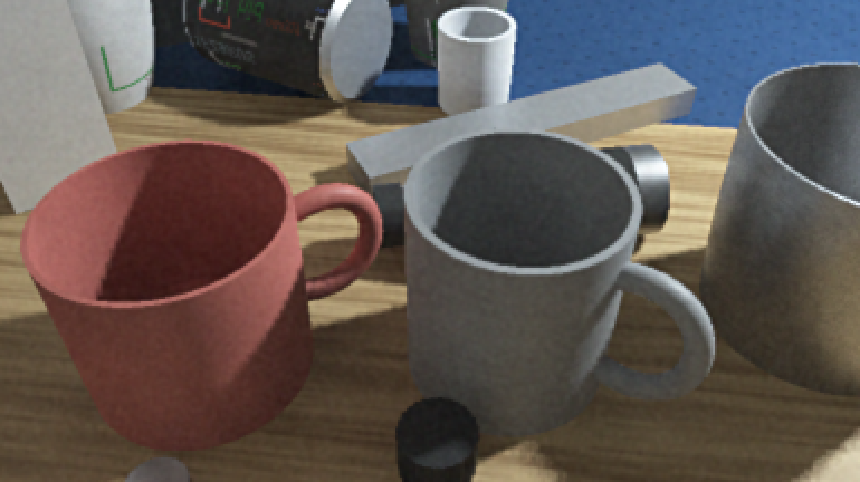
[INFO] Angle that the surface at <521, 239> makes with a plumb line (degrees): 0
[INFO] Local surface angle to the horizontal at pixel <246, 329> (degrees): 90
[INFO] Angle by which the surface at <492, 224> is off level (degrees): 90
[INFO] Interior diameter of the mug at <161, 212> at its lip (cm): 9
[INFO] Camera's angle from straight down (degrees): 48
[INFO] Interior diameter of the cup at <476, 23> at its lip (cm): 4
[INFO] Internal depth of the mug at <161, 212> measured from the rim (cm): 7
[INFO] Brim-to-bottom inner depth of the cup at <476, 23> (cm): 5
